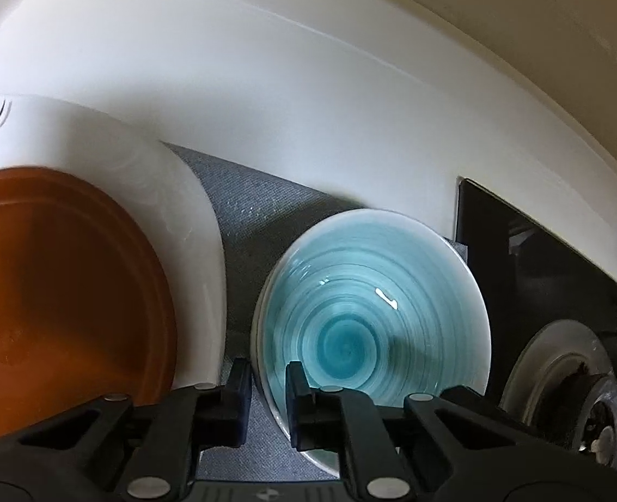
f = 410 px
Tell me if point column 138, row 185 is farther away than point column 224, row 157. no
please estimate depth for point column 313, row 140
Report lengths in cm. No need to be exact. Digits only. 25
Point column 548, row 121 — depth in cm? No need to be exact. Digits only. 31
